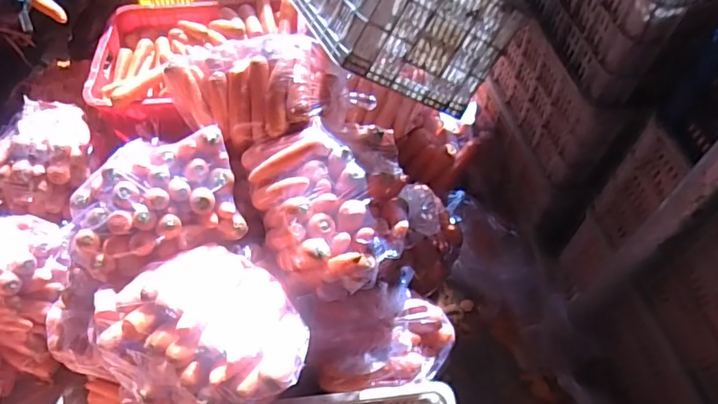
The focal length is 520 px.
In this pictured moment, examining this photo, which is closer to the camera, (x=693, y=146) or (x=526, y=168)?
(x=693, y=146)

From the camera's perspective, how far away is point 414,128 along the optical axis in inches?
54.71

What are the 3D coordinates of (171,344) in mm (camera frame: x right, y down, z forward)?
(-310, 236, 834)

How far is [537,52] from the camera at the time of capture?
1.174m

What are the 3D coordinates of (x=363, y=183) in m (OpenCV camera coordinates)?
(0.007, -0.035, 0.981)

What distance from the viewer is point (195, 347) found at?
82.9 cm

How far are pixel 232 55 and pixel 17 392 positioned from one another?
3.217 feet

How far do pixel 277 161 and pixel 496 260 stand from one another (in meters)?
0.611

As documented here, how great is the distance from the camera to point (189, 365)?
32.42 inches

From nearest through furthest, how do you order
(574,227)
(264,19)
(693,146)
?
(693,146) < (574,227) < (264,19)

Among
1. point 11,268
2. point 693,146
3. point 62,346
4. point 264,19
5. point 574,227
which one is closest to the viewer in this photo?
point 693,146

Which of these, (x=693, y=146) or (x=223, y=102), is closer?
(x=693, y=146)

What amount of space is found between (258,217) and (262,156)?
14.5cm

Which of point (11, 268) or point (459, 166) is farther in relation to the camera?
point (459, 166)

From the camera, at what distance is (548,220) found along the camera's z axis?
133.6 centimetres

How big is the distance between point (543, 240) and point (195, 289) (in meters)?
0.916

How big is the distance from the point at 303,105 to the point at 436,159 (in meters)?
0.468

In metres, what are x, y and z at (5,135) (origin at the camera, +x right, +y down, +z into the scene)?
(-0.898, -0.171, 1.260)

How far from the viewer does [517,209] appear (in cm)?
146.3

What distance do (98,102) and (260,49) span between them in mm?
542

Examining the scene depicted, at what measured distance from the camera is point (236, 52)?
1.137m

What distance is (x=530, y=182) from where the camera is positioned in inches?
53.59

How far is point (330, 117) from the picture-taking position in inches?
45.12
